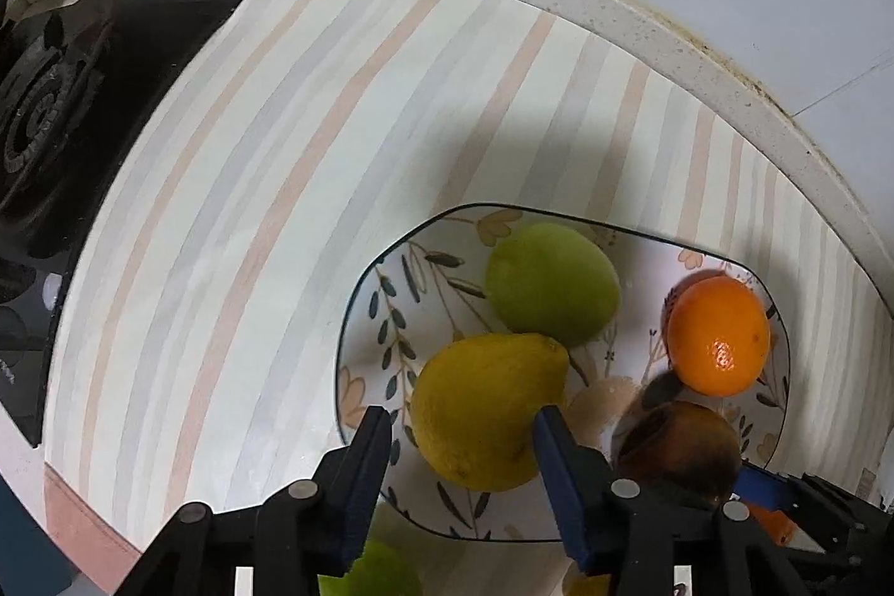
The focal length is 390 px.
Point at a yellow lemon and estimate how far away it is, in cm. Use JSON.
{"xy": [486, 409], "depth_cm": 12.4}
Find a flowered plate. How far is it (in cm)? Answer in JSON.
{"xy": [369, 327], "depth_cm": 16.5}
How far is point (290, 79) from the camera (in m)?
0.191
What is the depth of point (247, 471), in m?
0.172
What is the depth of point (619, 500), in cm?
7.1
